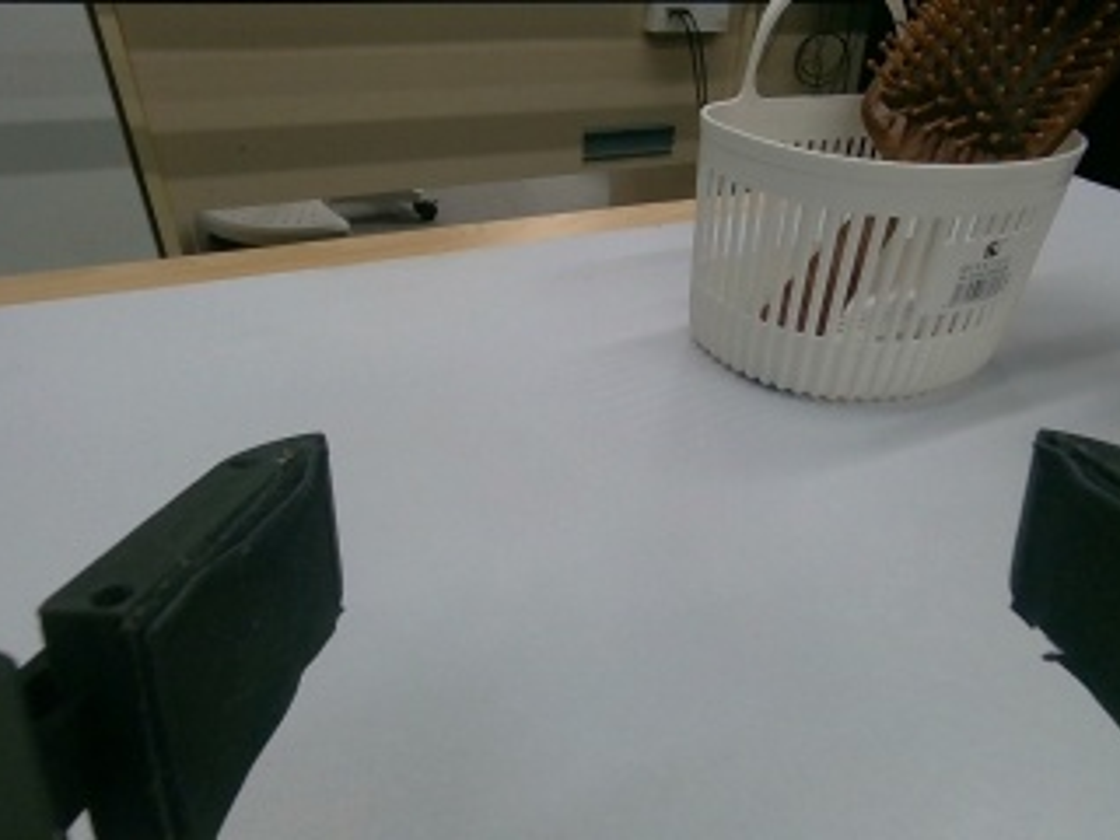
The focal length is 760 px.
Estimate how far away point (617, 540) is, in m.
0.243
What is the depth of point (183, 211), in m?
1.302
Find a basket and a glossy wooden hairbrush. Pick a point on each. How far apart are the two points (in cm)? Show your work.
Basket: pixel (866, 253), depth ≈ 27.6 cm
Glossy wooden hairbrush: pixel (995, 71), depth ≈ 30.3 cm
Gap in the image plane ≈ 10.1 cm
Depth gap = 30.3 - 27.6 = 2.7 cm
Straight-line distance = √(gap in the image plane² + depth gap²) = √(10.1² + 2.7²) = 10.5 cm
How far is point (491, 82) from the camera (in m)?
1.397
